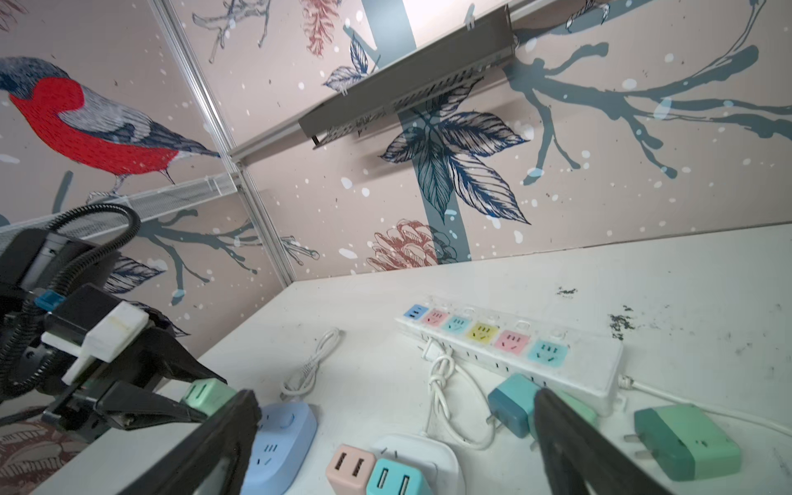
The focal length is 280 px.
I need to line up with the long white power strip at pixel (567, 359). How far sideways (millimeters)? Close to 187 mm right.
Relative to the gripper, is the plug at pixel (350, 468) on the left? Yes.
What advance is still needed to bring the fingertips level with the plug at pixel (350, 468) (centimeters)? 6.0 cm or so.
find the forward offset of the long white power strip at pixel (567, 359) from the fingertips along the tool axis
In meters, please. 0.149 m ahead.
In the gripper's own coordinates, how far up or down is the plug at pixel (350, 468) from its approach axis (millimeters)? Move 161 mm down.
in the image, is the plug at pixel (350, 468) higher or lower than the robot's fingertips The plug at pixel (350, 468) is lower in the image.
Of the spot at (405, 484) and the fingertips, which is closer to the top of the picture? The fingertips are nearer the top of the picture than the spot at (405, 484).
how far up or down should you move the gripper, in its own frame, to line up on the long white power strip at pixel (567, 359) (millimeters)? The gripper should go 150 mm down.
